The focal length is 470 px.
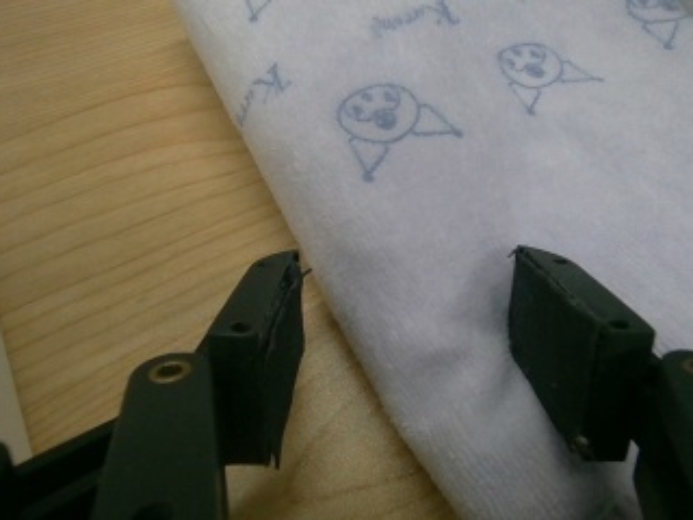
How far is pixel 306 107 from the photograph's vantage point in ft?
0.344

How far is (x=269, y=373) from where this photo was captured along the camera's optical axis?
74mm

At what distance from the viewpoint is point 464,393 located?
84mm

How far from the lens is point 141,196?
0.136 meters

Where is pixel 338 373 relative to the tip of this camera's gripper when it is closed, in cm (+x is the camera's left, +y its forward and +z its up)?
(1.5, 0.1, -2.5)

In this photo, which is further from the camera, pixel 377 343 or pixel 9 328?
pixel 9 328

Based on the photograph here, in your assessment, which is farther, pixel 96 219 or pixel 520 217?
pixel 96 219

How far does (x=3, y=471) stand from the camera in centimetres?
5.3

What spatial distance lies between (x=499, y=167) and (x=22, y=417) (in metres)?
0.119

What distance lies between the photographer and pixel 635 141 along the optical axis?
10.7 centimetres

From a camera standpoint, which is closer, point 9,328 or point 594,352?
point 594,352

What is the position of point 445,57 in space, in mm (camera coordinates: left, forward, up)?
(-26, 122, 53)

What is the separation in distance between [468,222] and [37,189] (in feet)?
0.398

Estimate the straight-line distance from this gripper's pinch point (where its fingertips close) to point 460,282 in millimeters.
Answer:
22

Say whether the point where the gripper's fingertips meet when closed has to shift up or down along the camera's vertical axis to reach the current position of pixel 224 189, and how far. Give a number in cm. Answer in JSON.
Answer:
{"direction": "up", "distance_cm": 2.3}

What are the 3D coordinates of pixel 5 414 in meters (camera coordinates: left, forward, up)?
(0.069, 0.097, -0.032)

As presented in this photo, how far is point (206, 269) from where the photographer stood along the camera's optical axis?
0.125m

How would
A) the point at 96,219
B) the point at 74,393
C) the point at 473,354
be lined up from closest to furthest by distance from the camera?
the point at 473,354, the point at 74,393, the point at 96,219

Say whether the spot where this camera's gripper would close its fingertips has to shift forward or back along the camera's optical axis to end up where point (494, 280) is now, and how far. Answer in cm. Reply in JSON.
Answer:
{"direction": "back", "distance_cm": 1.8}

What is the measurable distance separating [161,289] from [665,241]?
118 mm

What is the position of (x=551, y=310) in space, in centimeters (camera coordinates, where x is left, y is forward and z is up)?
(-3.4, 7.7, -0.8)

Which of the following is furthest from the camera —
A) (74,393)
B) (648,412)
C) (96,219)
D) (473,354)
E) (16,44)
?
(16,44)

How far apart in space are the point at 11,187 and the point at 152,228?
44 millimetres

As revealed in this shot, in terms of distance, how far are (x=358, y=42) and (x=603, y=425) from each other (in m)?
0.097

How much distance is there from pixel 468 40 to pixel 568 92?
0.034 m

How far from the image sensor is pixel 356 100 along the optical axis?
0.341 ft

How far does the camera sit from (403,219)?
0.095 m
